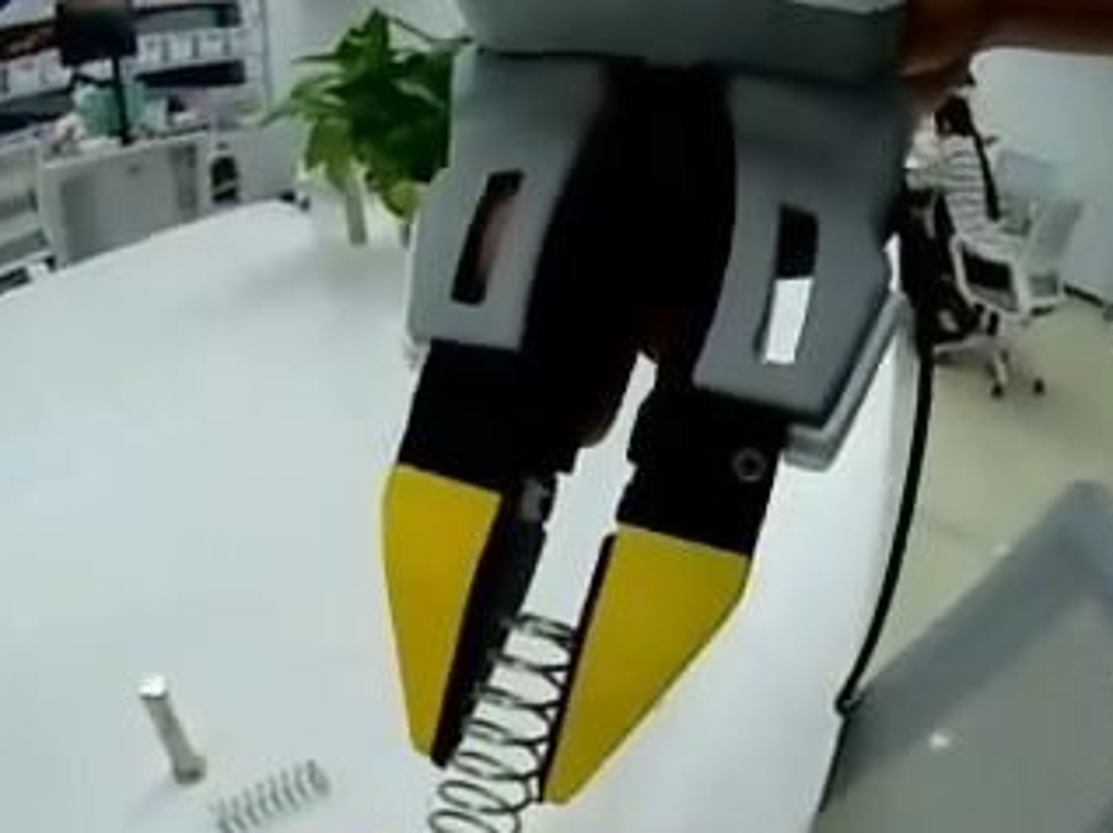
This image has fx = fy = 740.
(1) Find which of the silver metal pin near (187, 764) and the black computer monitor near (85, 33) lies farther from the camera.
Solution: The more distant is the black computer monitor.
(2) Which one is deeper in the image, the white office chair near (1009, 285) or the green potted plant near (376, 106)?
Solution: The white office chair, by depth.
